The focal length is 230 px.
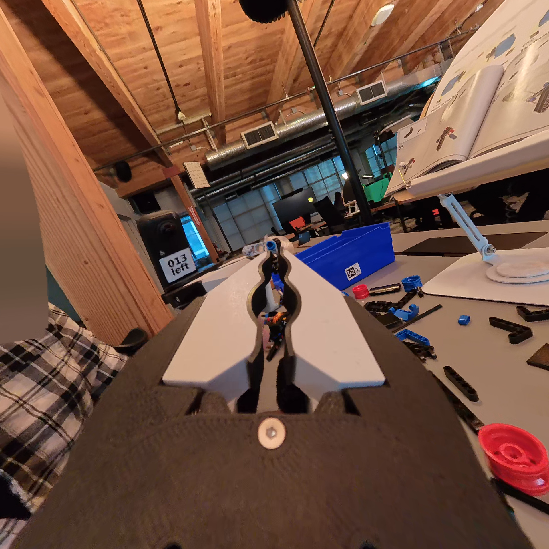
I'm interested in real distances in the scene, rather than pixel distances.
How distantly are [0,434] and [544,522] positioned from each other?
0.417 meters

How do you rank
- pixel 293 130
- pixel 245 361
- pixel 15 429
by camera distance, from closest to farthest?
pixel 245 361, pixel 15 429, pixel 293 130

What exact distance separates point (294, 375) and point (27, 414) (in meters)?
0.336

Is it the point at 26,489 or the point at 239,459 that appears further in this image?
the point at 26,489

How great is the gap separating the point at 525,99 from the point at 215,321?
15.36 inches

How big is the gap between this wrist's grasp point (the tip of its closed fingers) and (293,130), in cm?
545.8

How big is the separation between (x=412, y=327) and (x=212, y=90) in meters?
4.466

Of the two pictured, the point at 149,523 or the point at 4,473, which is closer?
the point at 149,523

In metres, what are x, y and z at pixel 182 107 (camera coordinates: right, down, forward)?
(-1.549, -2.807, 3.869)

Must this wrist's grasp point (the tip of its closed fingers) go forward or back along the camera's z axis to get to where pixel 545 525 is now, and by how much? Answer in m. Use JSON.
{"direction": "back", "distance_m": 0.029}

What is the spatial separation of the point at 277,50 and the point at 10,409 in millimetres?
4880

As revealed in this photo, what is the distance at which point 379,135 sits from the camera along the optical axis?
2103 millimetres

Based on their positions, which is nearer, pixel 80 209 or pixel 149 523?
pixel 149 523

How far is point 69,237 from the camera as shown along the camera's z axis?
638mm

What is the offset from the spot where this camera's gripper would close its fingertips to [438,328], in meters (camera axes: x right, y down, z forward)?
(0.212, 0.086, 0.146)

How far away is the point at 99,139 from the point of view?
371.9cm

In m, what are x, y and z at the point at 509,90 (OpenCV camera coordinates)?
(0.273, -0.213, 0.267)

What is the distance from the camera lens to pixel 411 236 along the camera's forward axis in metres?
0.744

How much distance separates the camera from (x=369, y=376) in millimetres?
65

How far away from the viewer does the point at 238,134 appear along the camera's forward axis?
484.1 cm

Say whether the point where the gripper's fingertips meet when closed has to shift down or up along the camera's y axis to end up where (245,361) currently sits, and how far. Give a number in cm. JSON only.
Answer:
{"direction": "down", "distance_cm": 4.1}

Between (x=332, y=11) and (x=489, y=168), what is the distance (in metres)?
4.892

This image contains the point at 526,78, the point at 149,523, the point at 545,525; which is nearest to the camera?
the point at 149,523

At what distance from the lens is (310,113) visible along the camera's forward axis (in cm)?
473.2

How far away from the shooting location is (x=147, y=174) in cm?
471.2

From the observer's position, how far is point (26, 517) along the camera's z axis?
195 millimetres

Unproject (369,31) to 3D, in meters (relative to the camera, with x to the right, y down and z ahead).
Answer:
(1.444, -3.711, 3.519)
